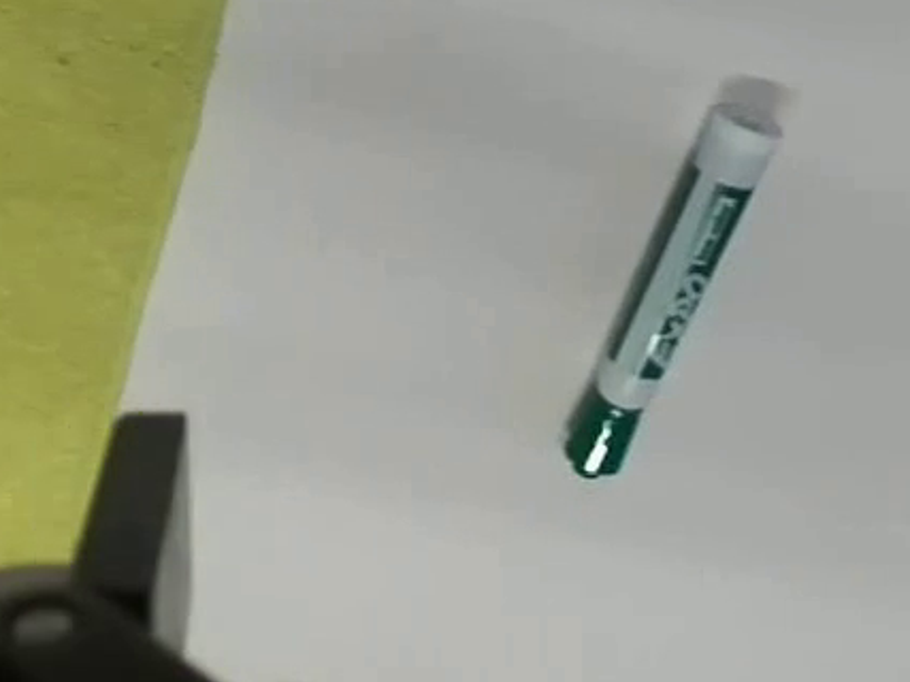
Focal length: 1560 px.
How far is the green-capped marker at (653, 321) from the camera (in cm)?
47.6
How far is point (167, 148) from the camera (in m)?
0.42
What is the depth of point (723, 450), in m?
0.48
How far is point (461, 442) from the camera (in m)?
0.47
